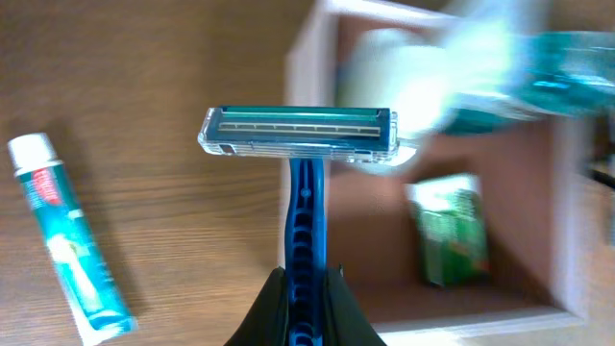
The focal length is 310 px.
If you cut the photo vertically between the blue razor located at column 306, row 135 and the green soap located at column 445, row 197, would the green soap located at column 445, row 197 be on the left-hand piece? no
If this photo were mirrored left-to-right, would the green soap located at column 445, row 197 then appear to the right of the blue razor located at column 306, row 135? no
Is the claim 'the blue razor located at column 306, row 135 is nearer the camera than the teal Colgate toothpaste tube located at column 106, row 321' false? no
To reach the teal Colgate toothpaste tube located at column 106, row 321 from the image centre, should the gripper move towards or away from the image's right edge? away from
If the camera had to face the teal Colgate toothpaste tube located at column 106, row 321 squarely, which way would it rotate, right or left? left
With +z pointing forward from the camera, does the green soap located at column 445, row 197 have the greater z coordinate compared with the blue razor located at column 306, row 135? yes
